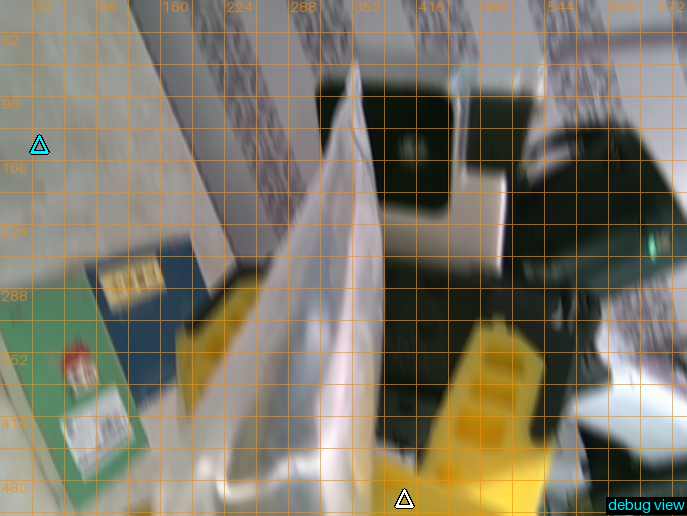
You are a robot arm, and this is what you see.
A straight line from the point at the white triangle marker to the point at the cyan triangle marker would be 0.463 meters long.
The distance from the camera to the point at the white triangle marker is 0.073 meters.
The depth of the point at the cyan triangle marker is 0.434 meters.
